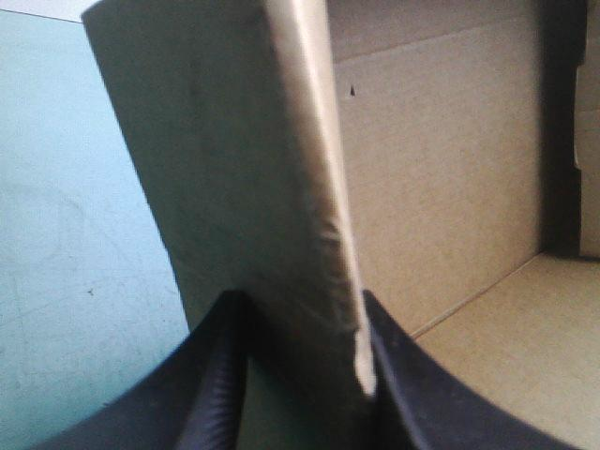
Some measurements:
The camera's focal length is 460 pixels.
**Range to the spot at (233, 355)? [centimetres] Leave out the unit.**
9.5

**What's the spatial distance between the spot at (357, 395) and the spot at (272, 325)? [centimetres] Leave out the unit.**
2.5

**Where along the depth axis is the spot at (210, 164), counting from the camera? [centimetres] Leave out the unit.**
10.5

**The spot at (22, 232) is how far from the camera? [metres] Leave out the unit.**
0.369

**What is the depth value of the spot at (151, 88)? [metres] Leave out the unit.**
0.114

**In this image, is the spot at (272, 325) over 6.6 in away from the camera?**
no

